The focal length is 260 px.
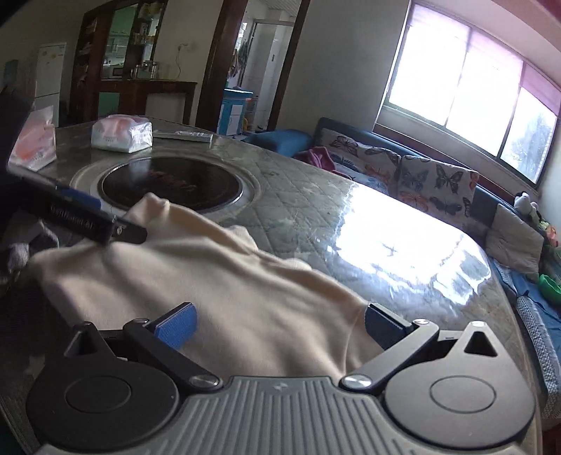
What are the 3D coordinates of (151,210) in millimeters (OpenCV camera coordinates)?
(-130, -31, 237)

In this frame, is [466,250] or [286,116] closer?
[466,250]

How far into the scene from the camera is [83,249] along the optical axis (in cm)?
17.3

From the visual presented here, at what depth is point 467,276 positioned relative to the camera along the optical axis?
351 mm

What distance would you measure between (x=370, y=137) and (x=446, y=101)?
1.256 m

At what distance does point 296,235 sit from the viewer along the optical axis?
0.320 meters

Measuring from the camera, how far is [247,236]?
26.2cm

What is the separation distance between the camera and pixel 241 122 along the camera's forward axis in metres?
3.546

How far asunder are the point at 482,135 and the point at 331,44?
1.787m

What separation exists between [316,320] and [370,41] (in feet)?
7.124

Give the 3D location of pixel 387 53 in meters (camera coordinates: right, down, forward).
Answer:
(0.817, -1.447, 1.483)

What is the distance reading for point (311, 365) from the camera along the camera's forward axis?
14.7 centimetres

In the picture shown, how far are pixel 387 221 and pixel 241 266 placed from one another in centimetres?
32.8

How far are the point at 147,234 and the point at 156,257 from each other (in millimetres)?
36

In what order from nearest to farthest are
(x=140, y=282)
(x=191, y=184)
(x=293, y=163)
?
(x=140, y=282) → (x=191, y=184) → (x=293, y=163)

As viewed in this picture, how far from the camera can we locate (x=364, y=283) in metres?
0.270

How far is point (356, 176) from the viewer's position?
1.582 metres

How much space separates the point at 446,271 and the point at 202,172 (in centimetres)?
44.2

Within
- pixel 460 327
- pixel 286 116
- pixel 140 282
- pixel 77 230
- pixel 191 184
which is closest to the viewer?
pixel 77 230

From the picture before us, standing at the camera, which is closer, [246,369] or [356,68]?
[246,369]

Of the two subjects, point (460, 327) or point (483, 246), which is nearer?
point (460, 327)

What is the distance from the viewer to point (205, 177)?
41.8cm

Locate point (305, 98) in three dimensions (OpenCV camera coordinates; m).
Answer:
(0.197, -1.154, 1.878)
